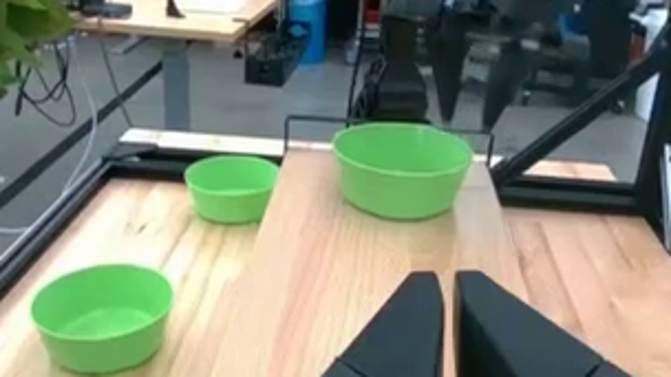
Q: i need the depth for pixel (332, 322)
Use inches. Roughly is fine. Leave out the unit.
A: 18
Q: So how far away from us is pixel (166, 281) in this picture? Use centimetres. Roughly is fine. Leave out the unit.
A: 66
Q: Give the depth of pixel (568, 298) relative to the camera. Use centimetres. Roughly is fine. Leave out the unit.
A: 75
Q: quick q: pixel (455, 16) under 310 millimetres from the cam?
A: No
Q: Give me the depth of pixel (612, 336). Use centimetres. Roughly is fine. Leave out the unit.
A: 70
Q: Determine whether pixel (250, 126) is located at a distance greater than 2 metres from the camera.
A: Yes
